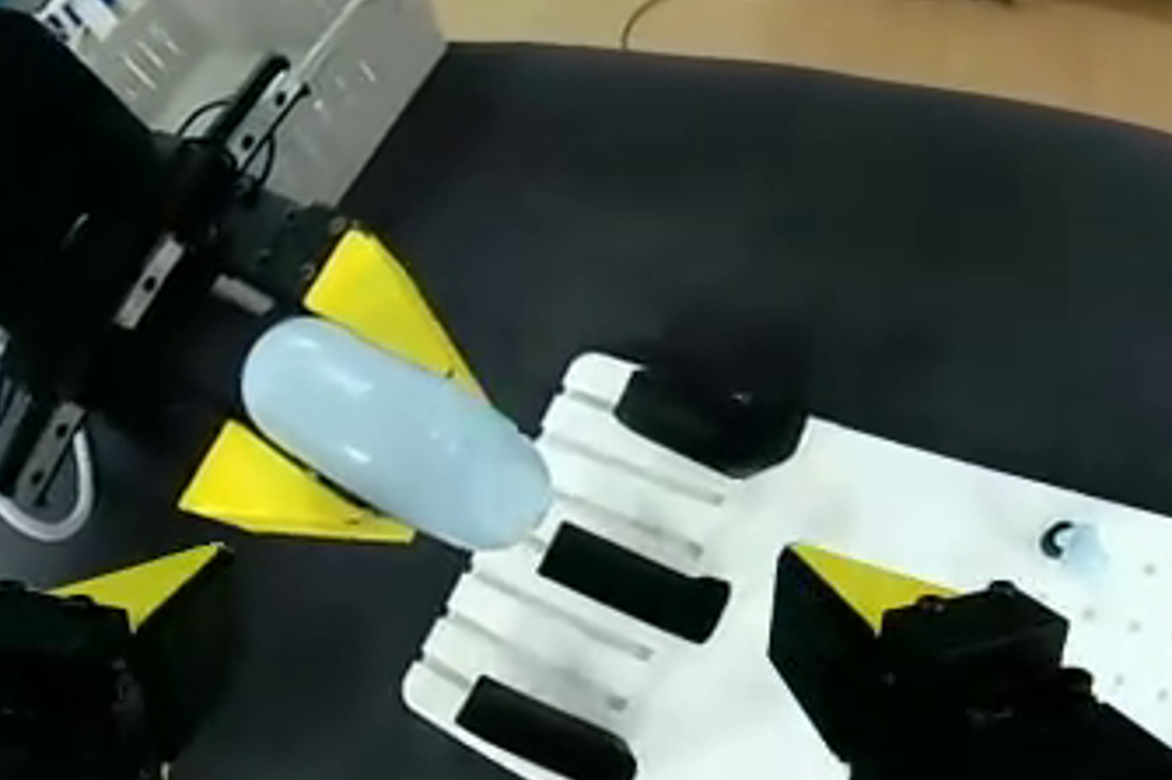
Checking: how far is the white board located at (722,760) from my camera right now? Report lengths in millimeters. 197
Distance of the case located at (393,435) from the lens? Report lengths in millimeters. 105
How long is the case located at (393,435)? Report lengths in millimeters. 54
